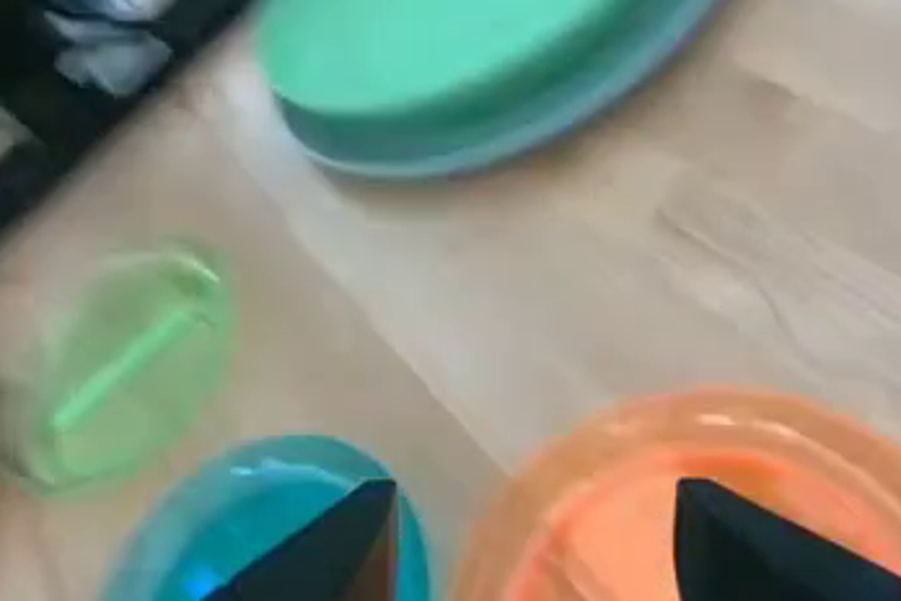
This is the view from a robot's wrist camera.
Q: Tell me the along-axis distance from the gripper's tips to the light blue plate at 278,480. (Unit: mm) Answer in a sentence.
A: The forward offset of the light blue plate at 278,480 from the gripper's fingertips along the tool axis is 213 millimeters.
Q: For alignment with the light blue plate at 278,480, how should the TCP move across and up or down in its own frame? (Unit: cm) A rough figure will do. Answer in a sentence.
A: Aligning the claw with the light blue plate at 278,480 in gripper coordinates takes 8 centimeters to the left and 11 centimeters down.
